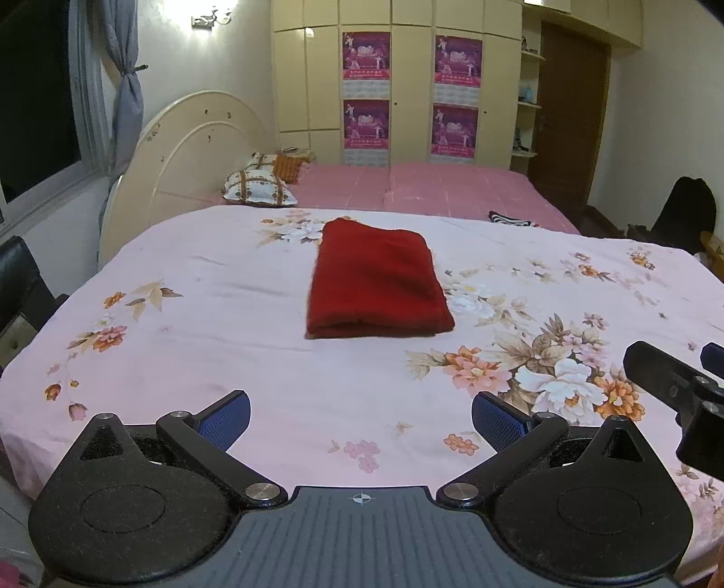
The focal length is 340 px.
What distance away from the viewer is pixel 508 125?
2.402 meters

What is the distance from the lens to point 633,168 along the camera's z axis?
2.287 m

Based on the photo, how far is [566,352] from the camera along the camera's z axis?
46.4cm

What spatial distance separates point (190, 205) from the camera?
4.959ft

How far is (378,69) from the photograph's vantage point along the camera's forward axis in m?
2.219

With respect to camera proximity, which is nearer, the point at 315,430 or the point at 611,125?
the point at 315,430

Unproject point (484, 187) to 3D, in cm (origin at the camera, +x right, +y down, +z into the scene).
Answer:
(69.5, -73.2, 177.7)

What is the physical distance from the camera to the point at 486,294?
58.9cm

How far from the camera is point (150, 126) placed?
3.590 ft

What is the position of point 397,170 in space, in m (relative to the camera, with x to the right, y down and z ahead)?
(0.215, -0.918, 2.038)

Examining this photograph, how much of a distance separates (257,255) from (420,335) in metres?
0.401

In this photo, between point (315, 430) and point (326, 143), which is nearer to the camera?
point (315, 430)

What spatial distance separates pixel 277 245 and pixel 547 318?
0.570 m

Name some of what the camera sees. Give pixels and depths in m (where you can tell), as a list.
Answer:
- pink cover (430,190): 1.680 m
- pink floral sheet (226,316): 0.535 m
- black chair (22,281)
- red garment (375,284): 0.540 m
- cream headboard (190,153): 1.431 m

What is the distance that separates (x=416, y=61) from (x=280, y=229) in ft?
7.679

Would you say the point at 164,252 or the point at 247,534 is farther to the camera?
the point at 164,252

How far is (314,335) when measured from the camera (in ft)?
1.642

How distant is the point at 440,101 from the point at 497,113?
20.01 inches
